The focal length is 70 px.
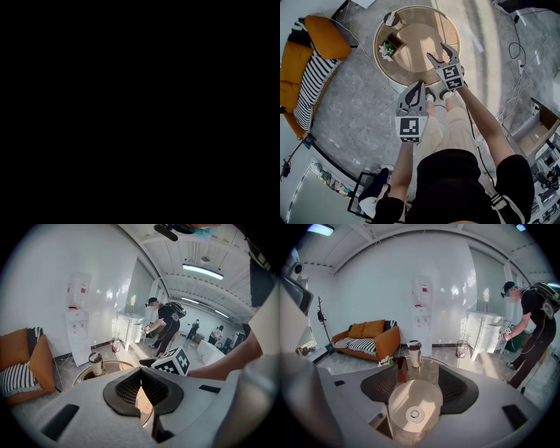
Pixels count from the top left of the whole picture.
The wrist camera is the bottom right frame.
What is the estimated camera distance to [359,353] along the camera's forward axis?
0.84 m

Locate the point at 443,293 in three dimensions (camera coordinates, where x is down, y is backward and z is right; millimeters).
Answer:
(-705, -1034, 420)

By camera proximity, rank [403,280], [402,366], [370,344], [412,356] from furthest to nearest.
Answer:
[403,280] → [370,344] → [412,356] → [402,366]

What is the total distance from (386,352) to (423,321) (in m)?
0.71

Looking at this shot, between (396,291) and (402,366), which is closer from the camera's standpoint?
(402,366)

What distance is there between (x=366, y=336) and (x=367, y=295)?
0.91 m

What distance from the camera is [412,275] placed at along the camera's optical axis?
94.8 centimetres

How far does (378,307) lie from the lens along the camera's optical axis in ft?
3.93

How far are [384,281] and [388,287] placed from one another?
176 millimetres

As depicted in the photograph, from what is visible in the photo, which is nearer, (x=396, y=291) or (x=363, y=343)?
(x=363, y=343)

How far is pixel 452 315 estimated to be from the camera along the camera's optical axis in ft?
3.80

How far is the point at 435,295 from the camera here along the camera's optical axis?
1055 mm

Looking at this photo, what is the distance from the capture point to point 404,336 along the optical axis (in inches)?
54.45

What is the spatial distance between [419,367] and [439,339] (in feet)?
3.36

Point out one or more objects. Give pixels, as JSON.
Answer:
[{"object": "water dispenser", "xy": [422, 311]}, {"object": "container", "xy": [415, 405]}]

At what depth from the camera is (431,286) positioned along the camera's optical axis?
3.255 feet

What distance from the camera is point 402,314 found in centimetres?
122.5

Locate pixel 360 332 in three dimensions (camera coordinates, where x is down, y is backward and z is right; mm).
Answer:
(-22, -1122, -1224)
